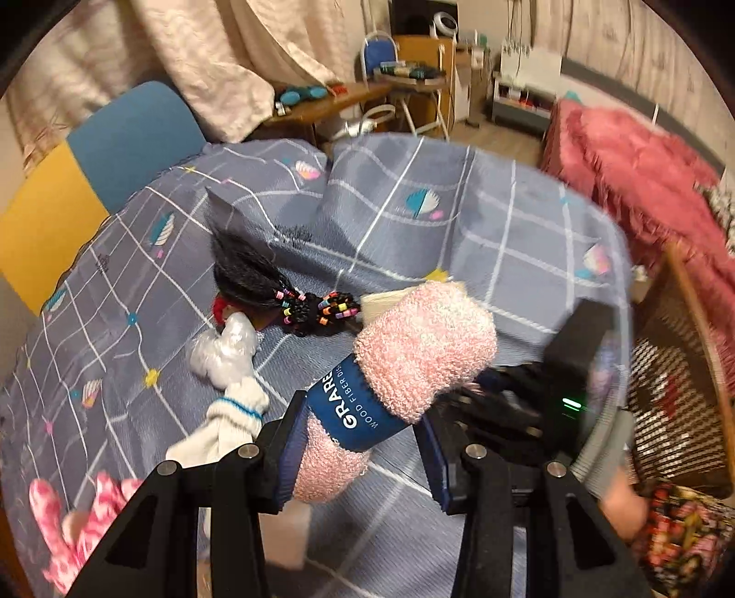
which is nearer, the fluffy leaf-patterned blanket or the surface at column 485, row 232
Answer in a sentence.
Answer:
I don't see a fluffy leaf-patterned blanket.
